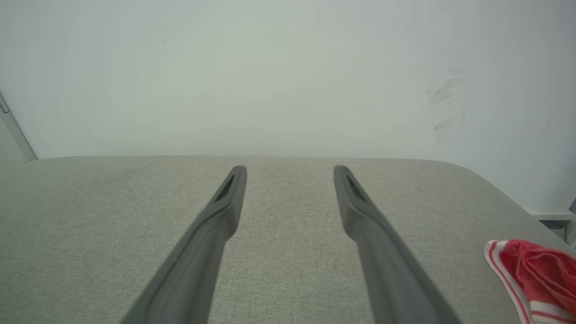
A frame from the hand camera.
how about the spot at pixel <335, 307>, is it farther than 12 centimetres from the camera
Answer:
Yes.
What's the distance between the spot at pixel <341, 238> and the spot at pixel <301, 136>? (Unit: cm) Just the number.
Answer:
41.9
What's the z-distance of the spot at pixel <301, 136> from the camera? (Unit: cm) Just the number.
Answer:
64.6
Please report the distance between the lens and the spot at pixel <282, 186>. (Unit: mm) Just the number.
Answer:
365
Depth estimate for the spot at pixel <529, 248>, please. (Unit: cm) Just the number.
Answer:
19.6
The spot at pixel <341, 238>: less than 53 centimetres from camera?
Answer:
Yes.
